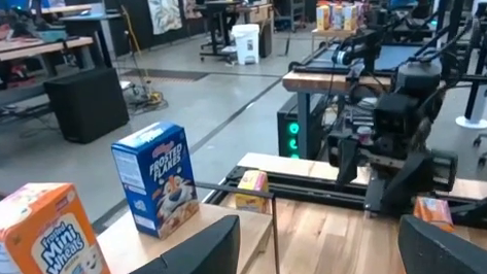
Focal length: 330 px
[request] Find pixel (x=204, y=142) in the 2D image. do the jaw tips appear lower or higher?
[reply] Lower
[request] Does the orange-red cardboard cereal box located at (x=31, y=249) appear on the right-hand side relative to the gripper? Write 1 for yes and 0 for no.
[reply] 0
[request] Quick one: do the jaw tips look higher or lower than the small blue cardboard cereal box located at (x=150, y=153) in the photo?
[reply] Lower
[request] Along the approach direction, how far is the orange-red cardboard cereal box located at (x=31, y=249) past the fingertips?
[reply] Approx. 11.7 cm
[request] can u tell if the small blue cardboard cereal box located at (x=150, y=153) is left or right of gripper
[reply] Left
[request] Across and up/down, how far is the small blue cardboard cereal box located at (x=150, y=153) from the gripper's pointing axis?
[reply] 16.5 cm to the left / 4.7 cm down
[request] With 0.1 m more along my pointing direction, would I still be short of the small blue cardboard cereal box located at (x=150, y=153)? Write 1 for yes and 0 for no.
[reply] 1
